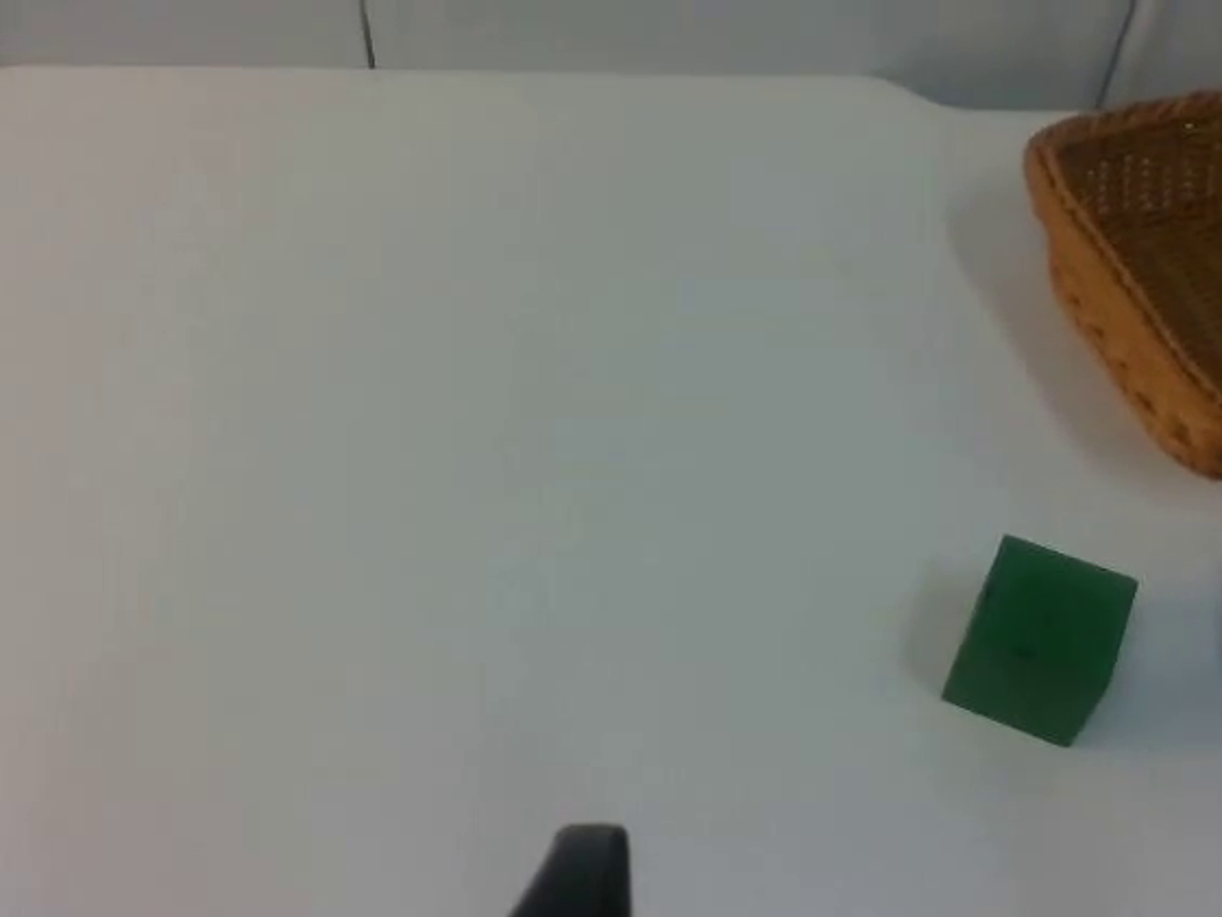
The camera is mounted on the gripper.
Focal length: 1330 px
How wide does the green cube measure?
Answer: 4.9 centimetres
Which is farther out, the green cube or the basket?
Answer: the basket
